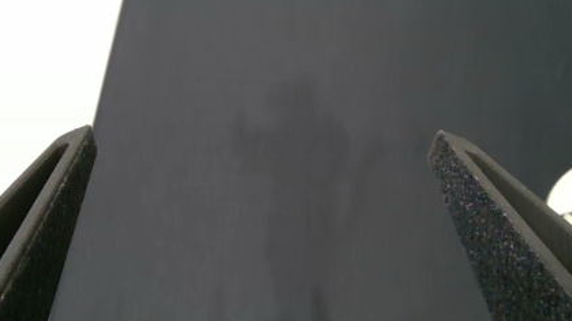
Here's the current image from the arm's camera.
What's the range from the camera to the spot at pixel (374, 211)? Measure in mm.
about 519mm
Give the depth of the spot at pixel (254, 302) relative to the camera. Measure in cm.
about 48.8cm
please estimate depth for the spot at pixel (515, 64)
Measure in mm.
about 576mm
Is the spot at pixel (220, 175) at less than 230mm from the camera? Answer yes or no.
no
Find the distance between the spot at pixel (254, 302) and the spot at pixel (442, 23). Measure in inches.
about 16.5in
